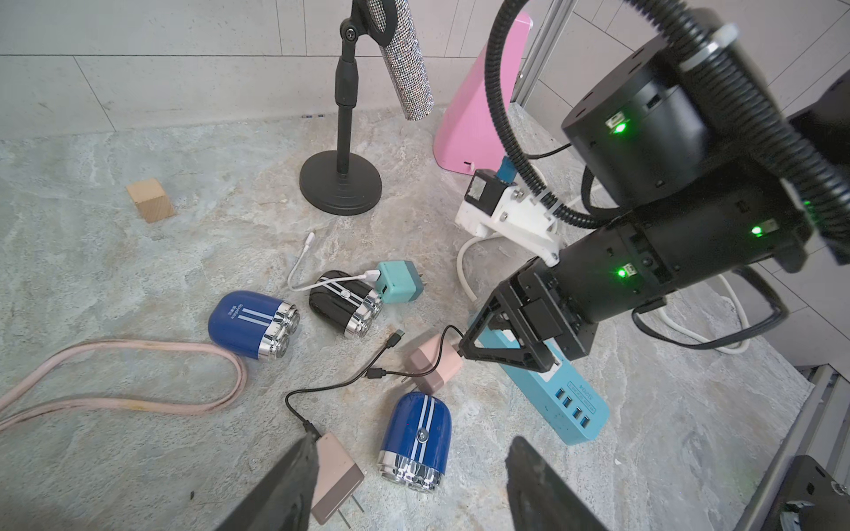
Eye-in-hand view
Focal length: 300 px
The camera sees the teal adapter at (x=399, y=286) at a depth of 32.9 centimetres.
The real width of the teal adapter at (x=399, y=286) is roughly 5.2 centimetres.
